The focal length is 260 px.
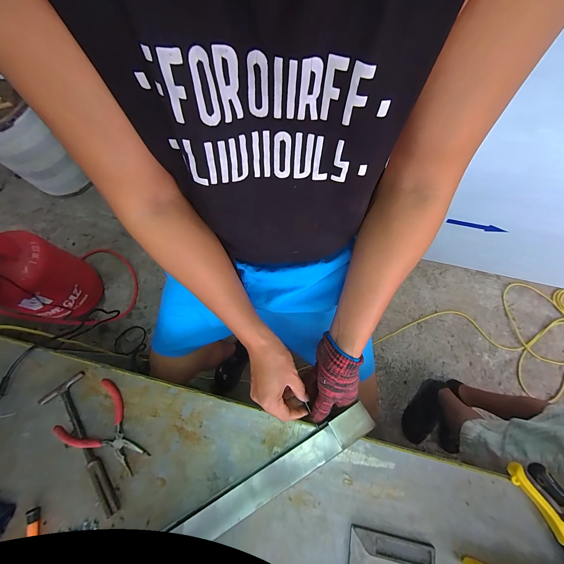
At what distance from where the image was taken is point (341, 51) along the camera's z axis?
0.582ft

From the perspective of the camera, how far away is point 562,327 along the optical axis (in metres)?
1.18

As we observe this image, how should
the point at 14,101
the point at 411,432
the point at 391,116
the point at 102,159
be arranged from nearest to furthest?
the point at 391,116
the point at 102,159
the point at 411,432
the point at 14,101

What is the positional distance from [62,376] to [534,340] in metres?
1.67

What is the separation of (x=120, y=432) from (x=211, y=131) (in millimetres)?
477

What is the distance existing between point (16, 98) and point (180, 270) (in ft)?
5.24

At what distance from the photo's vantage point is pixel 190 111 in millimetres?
199

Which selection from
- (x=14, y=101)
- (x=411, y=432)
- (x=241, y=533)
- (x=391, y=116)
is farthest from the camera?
(x=14, y=101)

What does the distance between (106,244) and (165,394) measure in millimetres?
1274

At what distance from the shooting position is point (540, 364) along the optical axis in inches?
44.91

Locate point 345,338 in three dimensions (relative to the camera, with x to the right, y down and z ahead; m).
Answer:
(0.093, 0.082, 0.381)

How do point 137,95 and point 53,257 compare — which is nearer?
point 137,95

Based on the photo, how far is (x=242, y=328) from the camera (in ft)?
1.24

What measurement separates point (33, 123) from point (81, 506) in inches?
63.33

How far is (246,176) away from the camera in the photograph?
0.27 meters

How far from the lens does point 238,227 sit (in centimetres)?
33.9

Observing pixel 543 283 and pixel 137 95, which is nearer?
pixel 137 95

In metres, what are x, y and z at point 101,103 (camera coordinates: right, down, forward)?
(-0.143, -0.141, 0.208)

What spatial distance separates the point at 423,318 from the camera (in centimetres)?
120.9

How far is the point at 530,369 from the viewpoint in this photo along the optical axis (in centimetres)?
113.5

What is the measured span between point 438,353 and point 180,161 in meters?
1.27

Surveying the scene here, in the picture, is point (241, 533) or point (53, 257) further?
point (53, 257)

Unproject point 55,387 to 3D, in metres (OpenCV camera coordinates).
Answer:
(-0.396, 0.184, 0.460)
